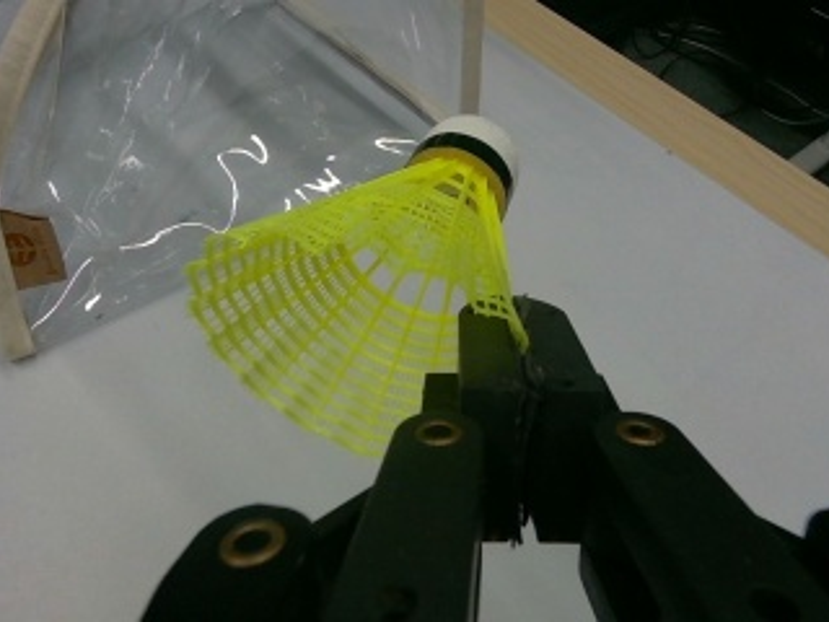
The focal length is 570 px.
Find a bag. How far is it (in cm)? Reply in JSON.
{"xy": [128, 123], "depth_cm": 31.2}
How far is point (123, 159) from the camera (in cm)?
29.5
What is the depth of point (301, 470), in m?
0.214
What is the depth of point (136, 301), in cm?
24.7
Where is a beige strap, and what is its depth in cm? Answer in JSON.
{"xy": [24, 58], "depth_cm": 18.9}
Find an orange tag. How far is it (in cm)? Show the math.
Pixel: (27, 229)
Endpoints: (25, 215), (42, 283)
Size in the image = sqrt((42 - 25)^2 + (283 - 215)^2) = 70 px
Physical size: about 2.7 cm
Distance = focal length * physical size / size in the image = 570 * 2.7 / 70 = 22.0 cm
